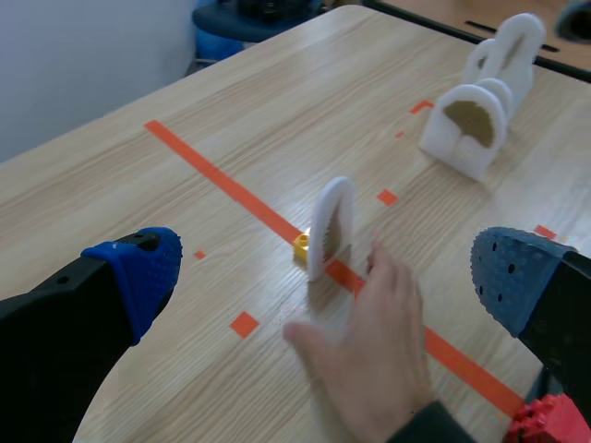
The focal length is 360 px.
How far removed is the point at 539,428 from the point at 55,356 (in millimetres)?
302

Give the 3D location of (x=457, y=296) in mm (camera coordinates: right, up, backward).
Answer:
(150, -64, -341)

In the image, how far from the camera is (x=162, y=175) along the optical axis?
0.443 meters

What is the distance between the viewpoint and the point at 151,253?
0.095 metres

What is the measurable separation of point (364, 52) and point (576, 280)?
2.134 ft

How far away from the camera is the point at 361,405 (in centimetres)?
23.9

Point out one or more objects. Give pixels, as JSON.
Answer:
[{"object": "yellow block", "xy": [302, 244]}]

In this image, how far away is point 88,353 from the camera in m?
0.077

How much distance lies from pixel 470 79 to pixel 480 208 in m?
0.204

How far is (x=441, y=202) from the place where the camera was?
41.6 cm

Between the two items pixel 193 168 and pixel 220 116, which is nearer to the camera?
pixel 193 168

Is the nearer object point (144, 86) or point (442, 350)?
point (442, 350)

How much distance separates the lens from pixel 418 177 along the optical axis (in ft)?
1.445

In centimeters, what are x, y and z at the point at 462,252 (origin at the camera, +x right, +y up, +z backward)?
(16.8, -2.4, -37.2)

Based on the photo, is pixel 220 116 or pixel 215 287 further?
pixel 220 116

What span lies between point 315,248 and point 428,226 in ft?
0.488

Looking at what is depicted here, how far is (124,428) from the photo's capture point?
0.273 metres

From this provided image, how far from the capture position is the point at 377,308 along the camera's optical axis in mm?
272
